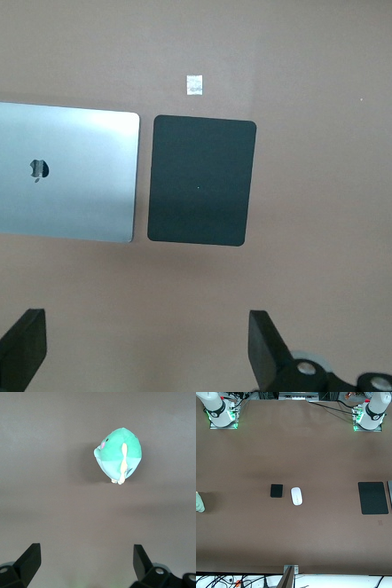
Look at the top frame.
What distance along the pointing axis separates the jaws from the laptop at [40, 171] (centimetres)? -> 38.8 centimeters
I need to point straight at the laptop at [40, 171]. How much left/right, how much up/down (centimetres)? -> left: 19.6 centimeters and up: 5.5 centimeters
